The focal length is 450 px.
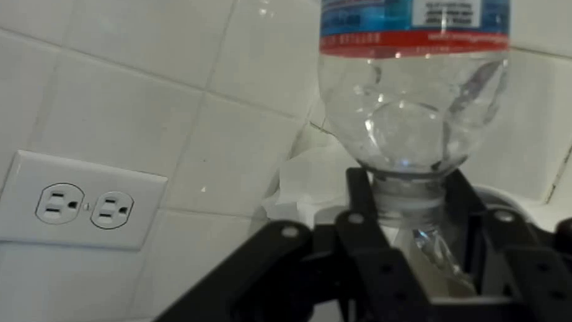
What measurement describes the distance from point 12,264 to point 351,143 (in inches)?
12.04

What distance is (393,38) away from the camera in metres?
0.129

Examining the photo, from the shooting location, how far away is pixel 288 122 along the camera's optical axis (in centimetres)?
44.0

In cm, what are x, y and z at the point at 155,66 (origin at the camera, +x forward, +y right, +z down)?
(35.4, -9.9, -7.2)

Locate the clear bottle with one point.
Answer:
[415, 43]

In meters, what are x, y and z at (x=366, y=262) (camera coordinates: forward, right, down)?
(0.099, 0.018, 0.022)

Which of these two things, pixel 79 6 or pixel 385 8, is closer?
pixel 385 8

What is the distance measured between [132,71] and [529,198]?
0.289 meters

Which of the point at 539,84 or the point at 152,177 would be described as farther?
the point at 152,177

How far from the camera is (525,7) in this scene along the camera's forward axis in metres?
0.293

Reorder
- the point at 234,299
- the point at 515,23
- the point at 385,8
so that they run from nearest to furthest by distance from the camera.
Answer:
the point at 234,299 → the point at 385,8 → the point at 515,23

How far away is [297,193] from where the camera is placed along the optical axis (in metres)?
0.399

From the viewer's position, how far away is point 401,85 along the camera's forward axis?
13.5 centimetres

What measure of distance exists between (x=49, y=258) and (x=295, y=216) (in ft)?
0.617

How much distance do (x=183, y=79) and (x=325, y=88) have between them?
0.241m

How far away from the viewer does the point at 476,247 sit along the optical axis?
131 millimetres

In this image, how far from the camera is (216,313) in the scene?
9.4 centimetres

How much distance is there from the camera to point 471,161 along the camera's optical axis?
0.306 metres
